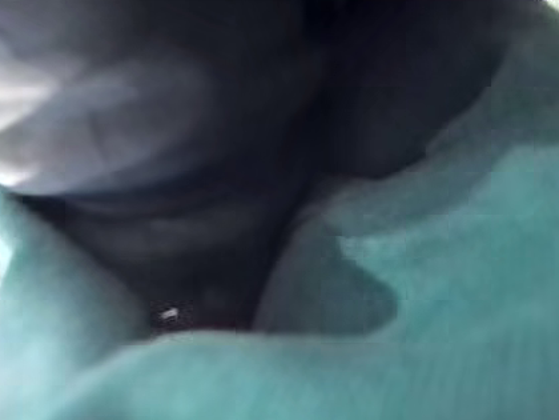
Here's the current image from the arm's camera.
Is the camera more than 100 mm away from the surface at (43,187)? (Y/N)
N

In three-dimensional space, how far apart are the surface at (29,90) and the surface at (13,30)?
approx. 10 mm

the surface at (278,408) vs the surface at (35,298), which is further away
the surface at (35,298)

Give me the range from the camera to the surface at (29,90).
approx. 85 mm

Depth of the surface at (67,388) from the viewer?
approx. 62 mm

